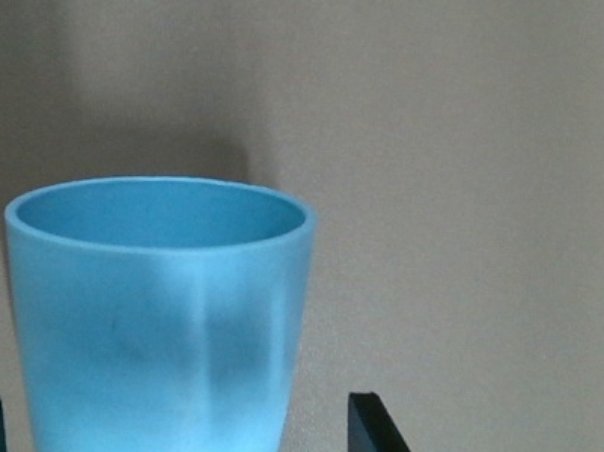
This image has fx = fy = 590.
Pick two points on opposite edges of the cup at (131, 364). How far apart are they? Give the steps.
Actual size ≈ 6.8 cm
Opposite edges: (21, 364), (292, 364)
Size in pixels = 292 − 21 = 271 px
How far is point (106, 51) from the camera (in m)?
0.18
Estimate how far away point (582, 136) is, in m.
0.21
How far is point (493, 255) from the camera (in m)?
0.21
